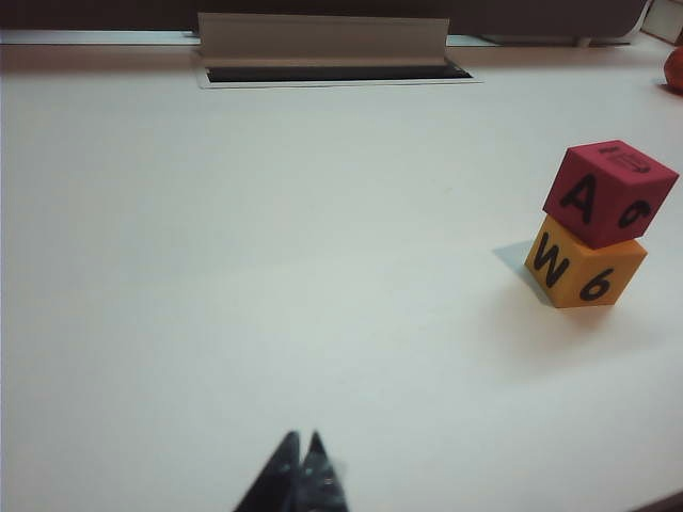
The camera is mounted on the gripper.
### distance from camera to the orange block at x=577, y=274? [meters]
Approximately 0.328 m.

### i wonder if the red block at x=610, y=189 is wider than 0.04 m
Yep.

